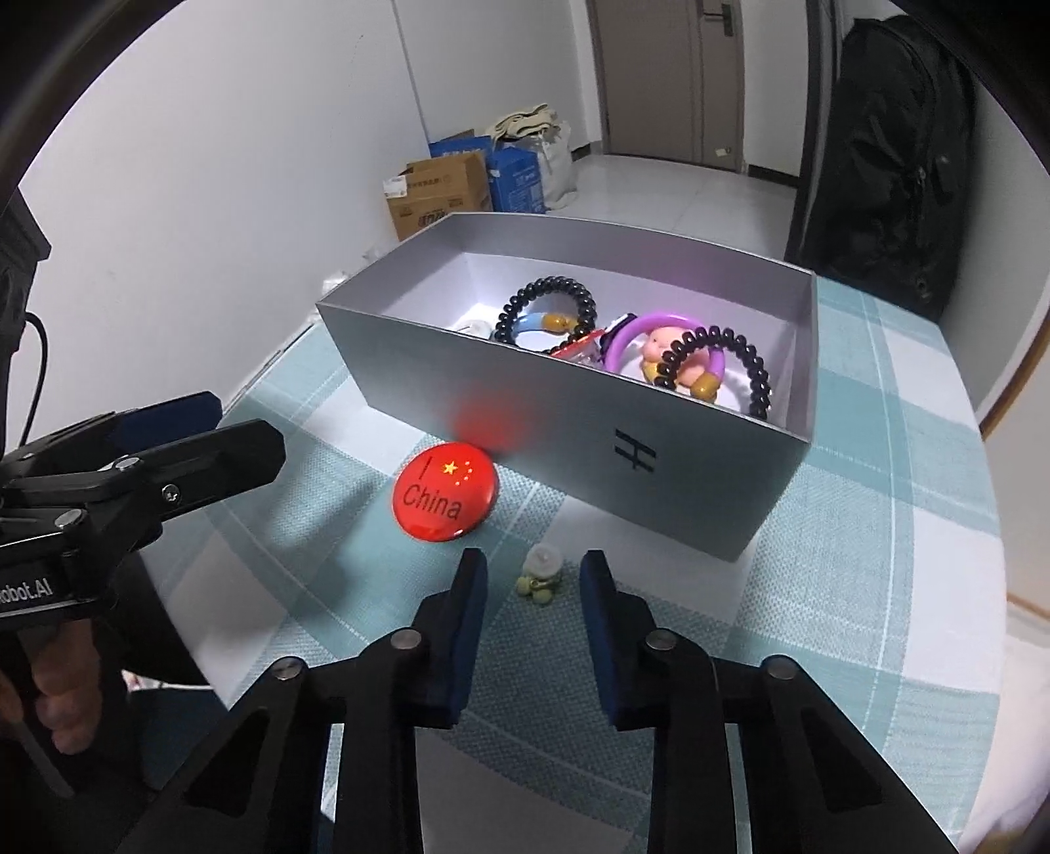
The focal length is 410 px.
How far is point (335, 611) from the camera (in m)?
0.13
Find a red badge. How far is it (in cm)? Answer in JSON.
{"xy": [445, 491], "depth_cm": 14.7}
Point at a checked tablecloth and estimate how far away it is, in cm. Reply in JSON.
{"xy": [853, 592], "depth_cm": 10.4}
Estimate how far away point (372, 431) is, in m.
0.18
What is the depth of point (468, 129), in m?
1.13
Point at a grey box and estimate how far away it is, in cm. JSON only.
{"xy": [657, 460], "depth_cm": 10.5}
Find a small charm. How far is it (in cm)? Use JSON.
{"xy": [542, 577], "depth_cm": 12.0}
